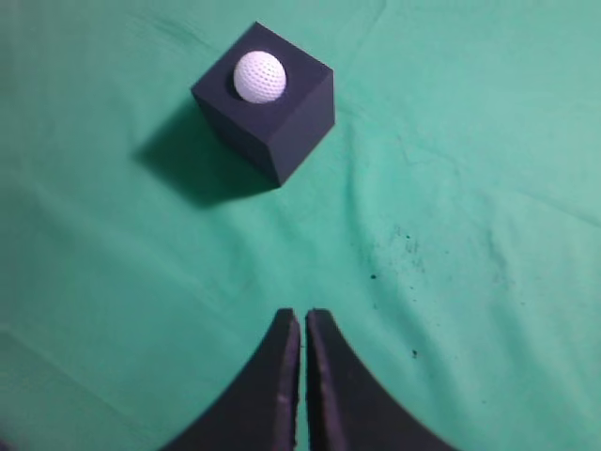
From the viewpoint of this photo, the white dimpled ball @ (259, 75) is 35 centimeters away.
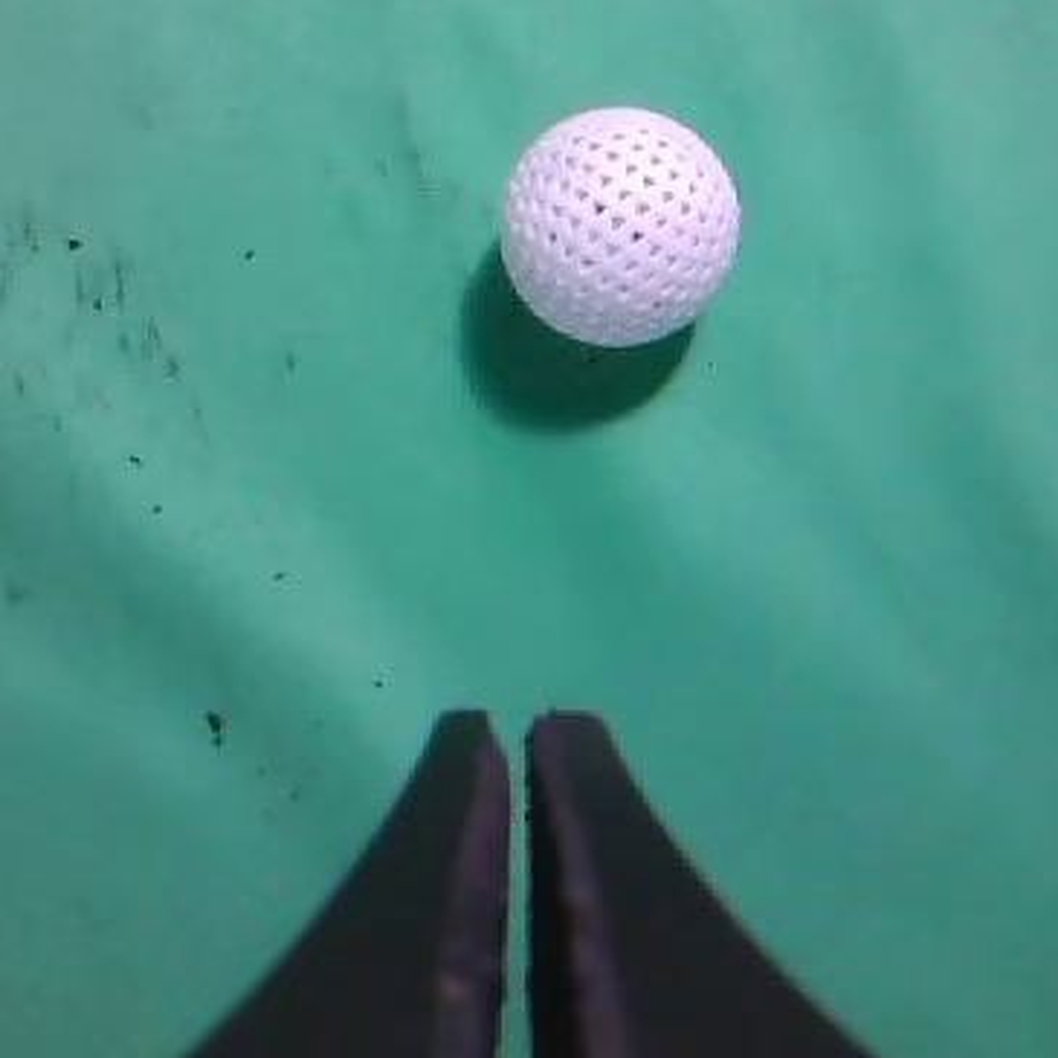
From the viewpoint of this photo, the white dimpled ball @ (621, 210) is 23 centimeters away.
